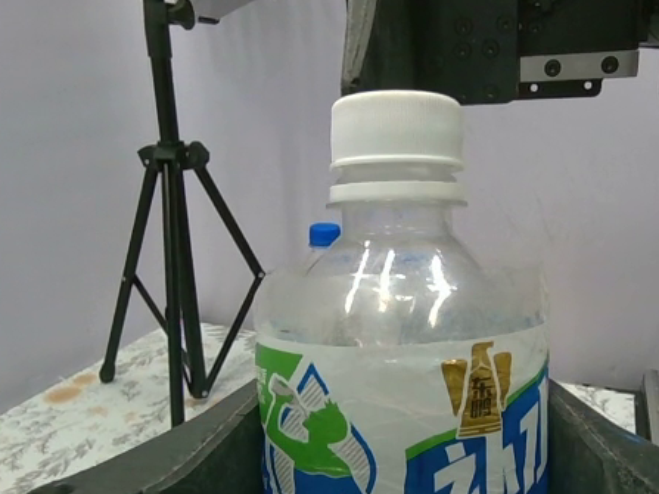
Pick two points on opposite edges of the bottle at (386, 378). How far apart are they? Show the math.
Real size ~ 5.9 cm
Edges: (258, 378), (546, 378)
Size in pixels = 546 - 258 = 288 px
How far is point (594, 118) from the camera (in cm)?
69.7
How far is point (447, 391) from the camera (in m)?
0.105
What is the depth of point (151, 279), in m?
0.907
